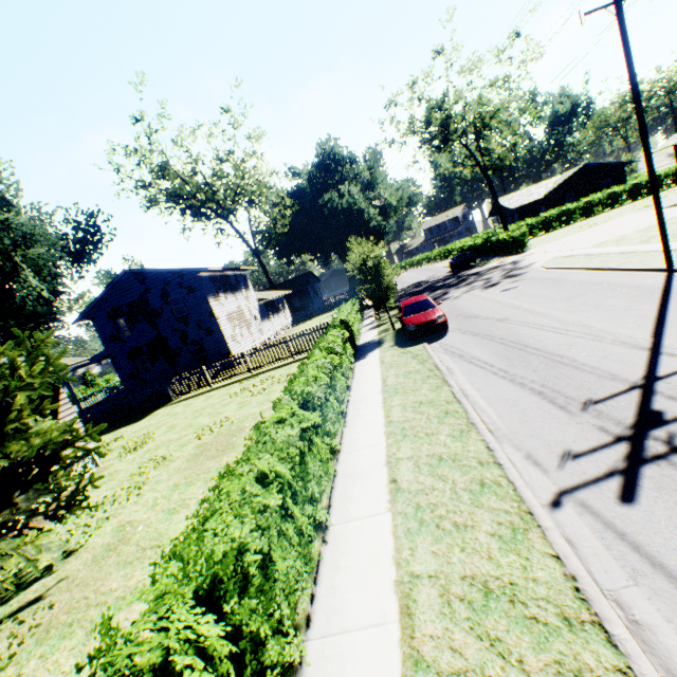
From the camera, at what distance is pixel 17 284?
25484 mm

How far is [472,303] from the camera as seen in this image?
19094mm

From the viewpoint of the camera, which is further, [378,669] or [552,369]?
[552,369]

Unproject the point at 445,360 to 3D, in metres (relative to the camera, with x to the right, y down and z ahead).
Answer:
(3.74, 0.76, 11.80)

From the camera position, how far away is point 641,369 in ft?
22.9

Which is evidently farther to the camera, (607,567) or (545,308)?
(545,308)

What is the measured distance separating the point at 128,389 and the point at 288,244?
129 feet

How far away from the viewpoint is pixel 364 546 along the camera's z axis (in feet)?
16.6

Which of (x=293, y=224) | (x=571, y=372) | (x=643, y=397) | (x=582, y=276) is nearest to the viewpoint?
(x=643, y=397)

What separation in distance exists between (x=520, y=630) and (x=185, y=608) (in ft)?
10.5

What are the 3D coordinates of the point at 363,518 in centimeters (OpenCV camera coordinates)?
(41, 299, 561)

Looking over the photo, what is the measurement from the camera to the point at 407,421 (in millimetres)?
8266

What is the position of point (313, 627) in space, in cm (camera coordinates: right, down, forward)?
(-30, 353, 412)

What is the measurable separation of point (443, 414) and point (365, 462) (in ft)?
7.31

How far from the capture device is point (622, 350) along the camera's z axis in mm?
7984

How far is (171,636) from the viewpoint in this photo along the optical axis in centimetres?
287

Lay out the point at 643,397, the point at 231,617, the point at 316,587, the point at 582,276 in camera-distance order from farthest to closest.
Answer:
the point at 582,276 → the point at 643,397 → the point at 316,587 → the point at 231,617

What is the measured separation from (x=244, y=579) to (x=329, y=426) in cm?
474

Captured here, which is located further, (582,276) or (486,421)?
(582,276)

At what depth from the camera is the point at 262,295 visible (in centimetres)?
3991

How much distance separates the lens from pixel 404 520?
5230 millimetres

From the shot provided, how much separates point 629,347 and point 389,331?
12.0 m

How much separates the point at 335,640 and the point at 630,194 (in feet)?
185
